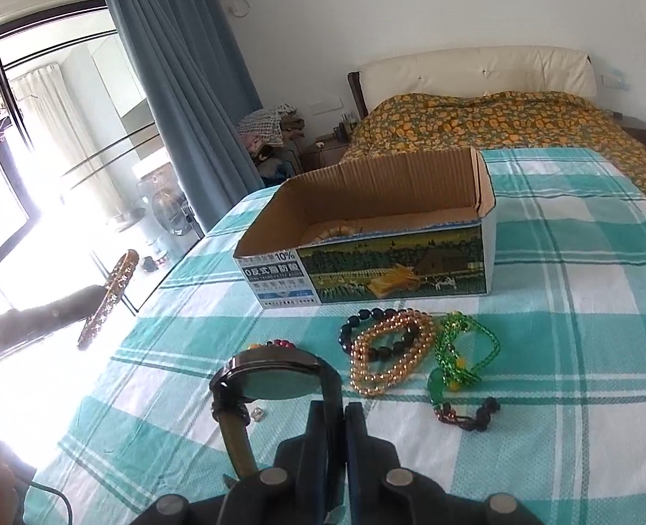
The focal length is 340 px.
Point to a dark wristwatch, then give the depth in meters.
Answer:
[275, 378], 0.117 meters

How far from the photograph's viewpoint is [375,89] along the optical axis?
84.20 inches

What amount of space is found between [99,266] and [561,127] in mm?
2641

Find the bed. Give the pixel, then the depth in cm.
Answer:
[614, 282], 25.5 cm

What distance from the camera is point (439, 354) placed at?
262mm

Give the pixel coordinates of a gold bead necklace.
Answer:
(392, 353)

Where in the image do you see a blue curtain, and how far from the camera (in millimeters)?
(176, 80), 1619 millimeters

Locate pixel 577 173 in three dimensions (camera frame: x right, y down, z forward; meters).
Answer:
(0.442, -0.181, 0.457)

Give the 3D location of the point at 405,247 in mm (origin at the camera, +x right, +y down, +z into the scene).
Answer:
(76, -15, 306)

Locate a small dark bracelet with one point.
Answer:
(471, 416)

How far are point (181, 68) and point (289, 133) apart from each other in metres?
1.001

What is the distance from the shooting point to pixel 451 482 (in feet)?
0.579

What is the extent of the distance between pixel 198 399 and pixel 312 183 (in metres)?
0.349

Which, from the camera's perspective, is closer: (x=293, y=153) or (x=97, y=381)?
(x=97, y=381)

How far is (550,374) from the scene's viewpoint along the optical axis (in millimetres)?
212

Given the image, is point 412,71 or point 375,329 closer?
point 375,329

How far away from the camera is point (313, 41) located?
2.157m

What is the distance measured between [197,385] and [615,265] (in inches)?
19.60

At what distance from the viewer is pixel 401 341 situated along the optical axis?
0.289 meters

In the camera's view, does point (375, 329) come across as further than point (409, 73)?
No

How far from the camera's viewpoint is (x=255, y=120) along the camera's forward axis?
7.874 feet

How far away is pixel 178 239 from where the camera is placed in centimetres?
268.0

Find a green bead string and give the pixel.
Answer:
[460, 353]
